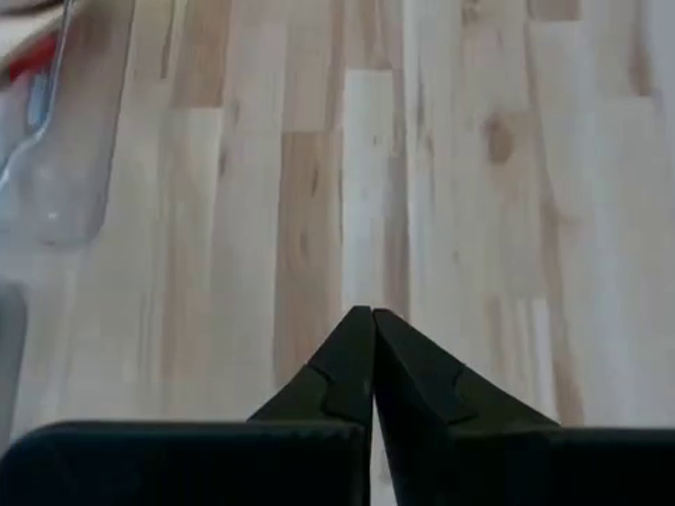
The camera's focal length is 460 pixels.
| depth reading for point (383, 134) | 0.327m. |
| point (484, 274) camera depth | 0.303m. |
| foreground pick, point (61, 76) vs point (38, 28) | Point (38, 28). |
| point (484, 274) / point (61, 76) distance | 0.343m. |
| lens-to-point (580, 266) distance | 0.304m. |
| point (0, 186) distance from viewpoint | 0.321m. |
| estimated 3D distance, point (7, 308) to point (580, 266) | 0.386m. |
